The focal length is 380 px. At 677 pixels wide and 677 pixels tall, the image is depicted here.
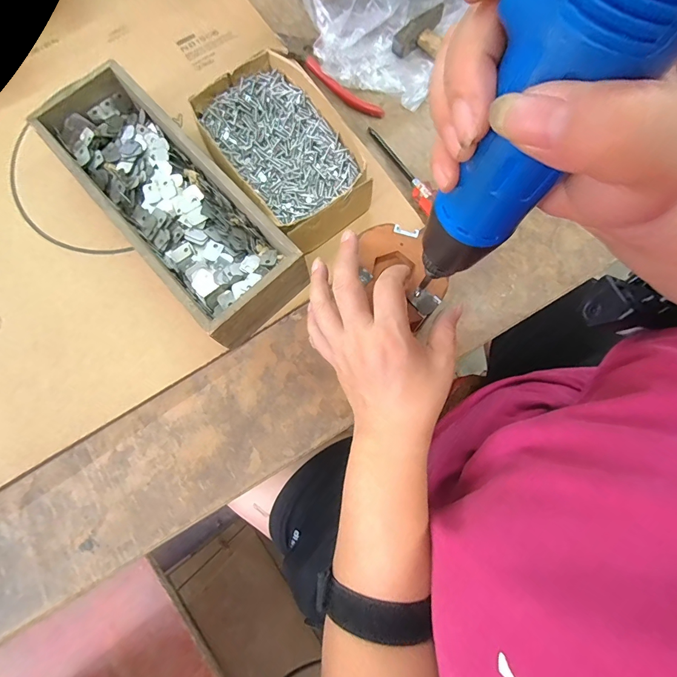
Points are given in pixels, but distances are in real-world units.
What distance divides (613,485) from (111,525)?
0.376 meters

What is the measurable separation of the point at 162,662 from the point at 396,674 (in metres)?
0.473

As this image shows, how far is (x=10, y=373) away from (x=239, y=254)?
0.238 meters

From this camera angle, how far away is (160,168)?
1.216 feet

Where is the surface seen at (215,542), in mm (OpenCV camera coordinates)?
(-239, 396, 727)

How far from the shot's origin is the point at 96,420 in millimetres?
338

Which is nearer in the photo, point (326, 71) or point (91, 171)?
point (91, 171)

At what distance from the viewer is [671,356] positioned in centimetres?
18.3

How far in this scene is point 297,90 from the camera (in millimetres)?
377

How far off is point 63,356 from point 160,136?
0.233 m

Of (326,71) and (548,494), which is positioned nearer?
(548,494)

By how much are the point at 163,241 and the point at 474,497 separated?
334 mm

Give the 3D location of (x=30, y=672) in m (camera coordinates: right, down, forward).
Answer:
(-0.412, 0.447, 0.499)

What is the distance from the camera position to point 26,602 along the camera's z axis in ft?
1.034

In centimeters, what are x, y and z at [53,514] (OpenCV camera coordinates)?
(-25.5, 15.7, 33.4)

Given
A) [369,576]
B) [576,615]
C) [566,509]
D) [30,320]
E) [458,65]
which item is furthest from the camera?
[30,320]

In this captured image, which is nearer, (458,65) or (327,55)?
(458,65)

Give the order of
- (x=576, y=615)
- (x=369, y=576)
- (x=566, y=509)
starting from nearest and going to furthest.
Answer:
(x=576, y=615), (x=566, y=509), (x=369, y=576)

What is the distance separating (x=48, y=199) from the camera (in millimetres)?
391

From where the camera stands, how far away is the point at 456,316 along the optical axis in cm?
27.0

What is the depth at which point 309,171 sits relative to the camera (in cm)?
36.8

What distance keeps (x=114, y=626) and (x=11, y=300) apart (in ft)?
1.506

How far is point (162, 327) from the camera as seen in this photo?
35.8 cm
